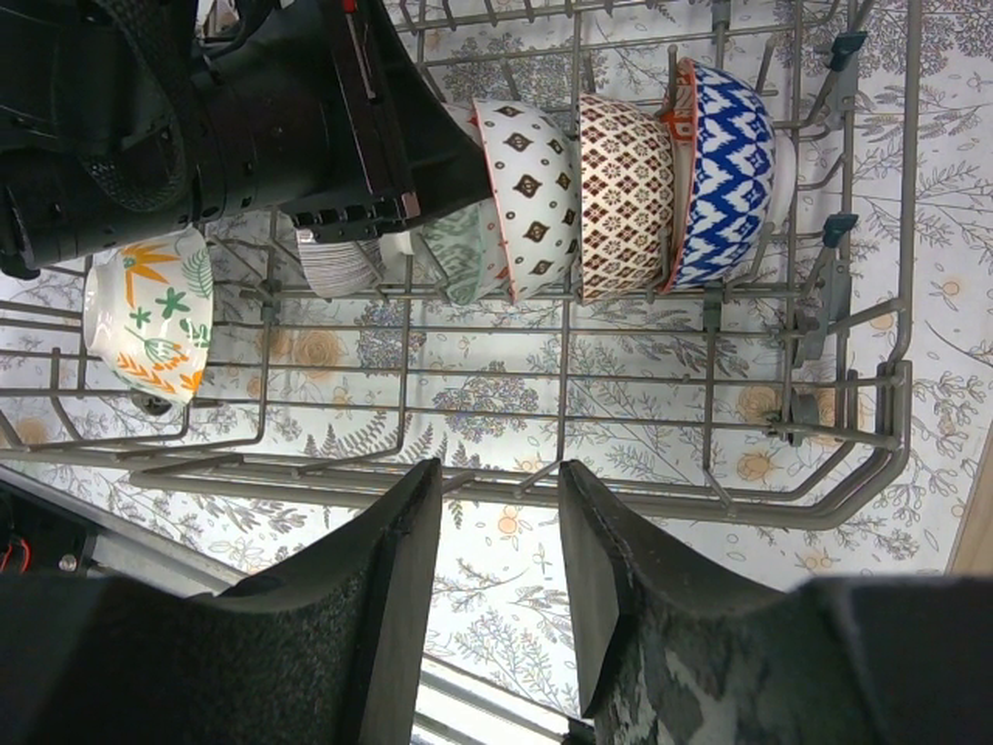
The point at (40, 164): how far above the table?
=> around 29.1 cm
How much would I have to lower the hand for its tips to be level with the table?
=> around 27.1 cm
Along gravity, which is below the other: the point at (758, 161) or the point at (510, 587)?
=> the point at (510, 587)
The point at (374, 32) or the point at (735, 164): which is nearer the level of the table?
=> the point at (735, 164)
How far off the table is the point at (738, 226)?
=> around 12.7 cm
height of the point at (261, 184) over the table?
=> around 23.7 cm
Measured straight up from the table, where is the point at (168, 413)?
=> around 0.0 cm
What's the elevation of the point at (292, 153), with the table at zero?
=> around 23.2 cm
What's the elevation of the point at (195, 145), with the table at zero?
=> around 26.5 cm
